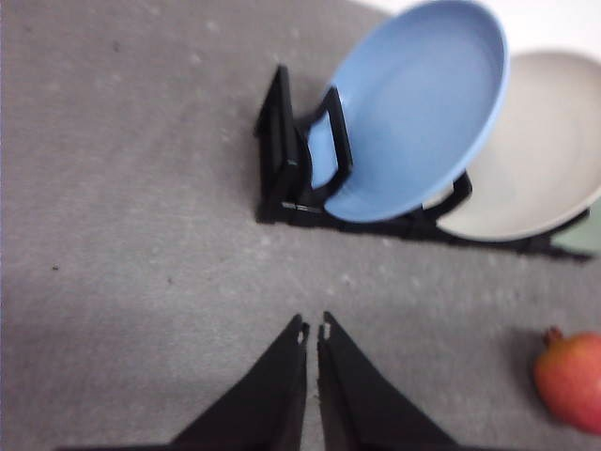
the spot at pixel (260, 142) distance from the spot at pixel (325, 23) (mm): 293
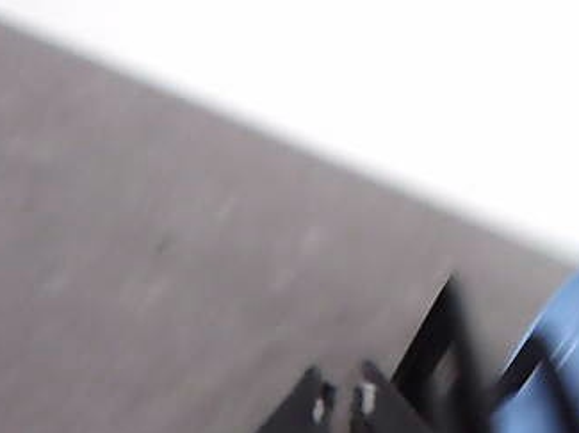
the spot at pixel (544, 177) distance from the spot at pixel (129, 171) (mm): 390
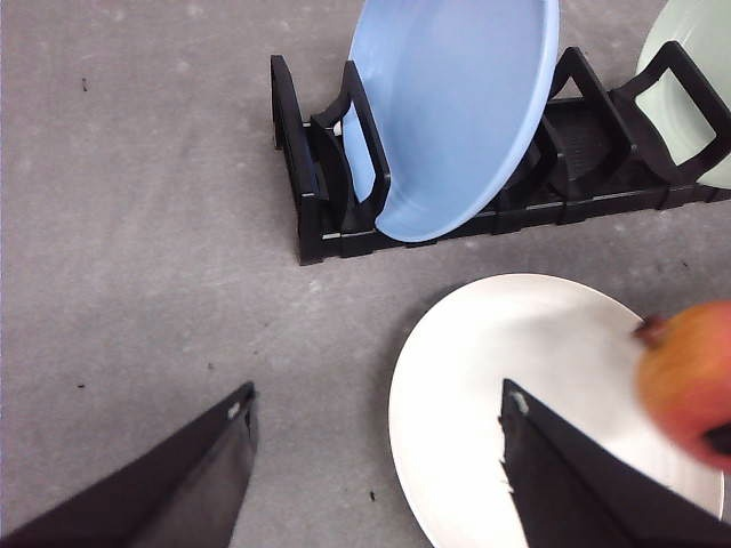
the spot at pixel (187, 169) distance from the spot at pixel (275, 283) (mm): 119
